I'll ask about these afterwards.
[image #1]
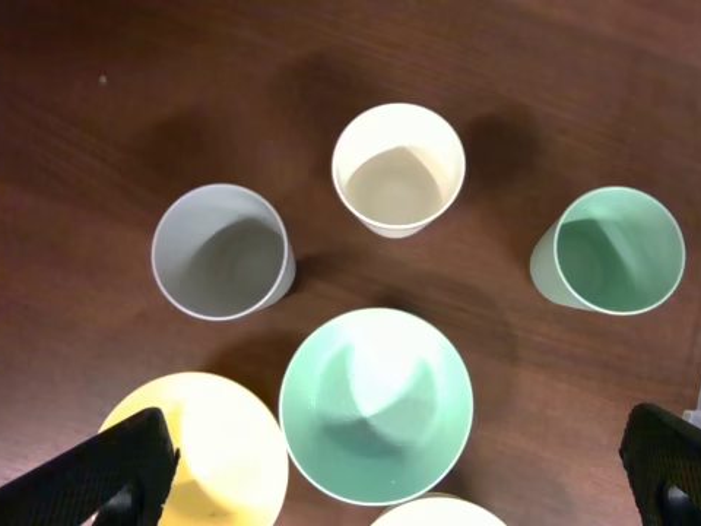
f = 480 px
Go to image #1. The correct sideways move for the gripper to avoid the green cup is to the left.
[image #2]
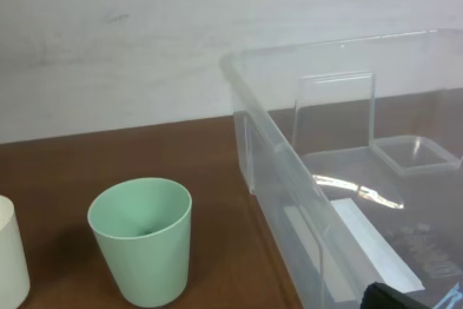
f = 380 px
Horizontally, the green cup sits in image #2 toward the left.
